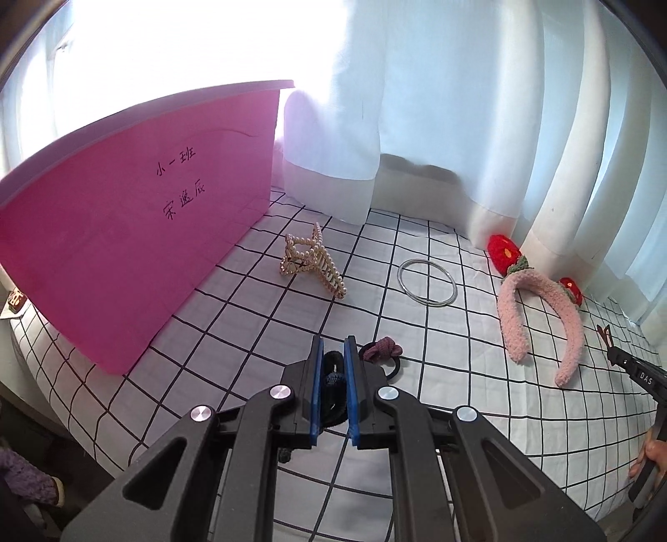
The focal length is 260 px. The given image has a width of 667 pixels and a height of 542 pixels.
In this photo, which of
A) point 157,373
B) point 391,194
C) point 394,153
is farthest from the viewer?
point 391,194

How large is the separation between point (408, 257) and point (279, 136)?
0.891 feet

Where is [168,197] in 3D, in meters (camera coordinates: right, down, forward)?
(-0.121, -0.059, 0.152)

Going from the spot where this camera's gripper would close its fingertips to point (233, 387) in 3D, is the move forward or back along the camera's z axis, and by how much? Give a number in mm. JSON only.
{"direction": "forward", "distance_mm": 44}

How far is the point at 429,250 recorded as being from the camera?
1.069 feet

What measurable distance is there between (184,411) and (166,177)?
6.80 inches

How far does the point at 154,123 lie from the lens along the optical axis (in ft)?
0.351

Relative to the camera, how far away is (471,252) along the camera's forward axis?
336mm

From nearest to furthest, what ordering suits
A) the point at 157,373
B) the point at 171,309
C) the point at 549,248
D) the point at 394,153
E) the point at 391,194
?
the point at 157,373 → the point at 171,309 → the point at 549,248 → the point at 394,153 → the point at 391,194

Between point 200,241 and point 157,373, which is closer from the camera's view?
point 157,373

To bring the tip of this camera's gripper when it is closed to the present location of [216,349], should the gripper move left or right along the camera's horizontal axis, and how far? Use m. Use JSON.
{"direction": "left", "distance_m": 0.100}

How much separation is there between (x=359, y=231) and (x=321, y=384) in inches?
10.76

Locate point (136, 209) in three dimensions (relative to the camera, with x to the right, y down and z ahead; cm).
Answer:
(-12.9, -4.5, 12.7)

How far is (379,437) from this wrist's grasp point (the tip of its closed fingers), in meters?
0.071

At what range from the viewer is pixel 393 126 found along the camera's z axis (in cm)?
31.3

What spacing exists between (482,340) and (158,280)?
30.5cm

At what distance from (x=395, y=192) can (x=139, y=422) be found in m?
0.424

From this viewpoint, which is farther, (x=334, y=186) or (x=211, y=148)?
(x=334, y=186)

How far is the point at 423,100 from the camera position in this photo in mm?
276

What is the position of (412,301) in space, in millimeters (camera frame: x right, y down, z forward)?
(82, 24, 258)

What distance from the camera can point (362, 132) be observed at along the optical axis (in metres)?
0.265

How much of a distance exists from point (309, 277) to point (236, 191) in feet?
0.394

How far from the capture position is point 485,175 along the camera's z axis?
27.7cm

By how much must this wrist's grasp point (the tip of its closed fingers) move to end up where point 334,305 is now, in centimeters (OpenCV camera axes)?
(0.1, -0.9, 11.4)

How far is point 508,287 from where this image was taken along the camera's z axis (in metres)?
0.250

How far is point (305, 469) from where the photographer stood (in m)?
0.137

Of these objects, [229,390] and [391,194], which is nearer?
[229,390]
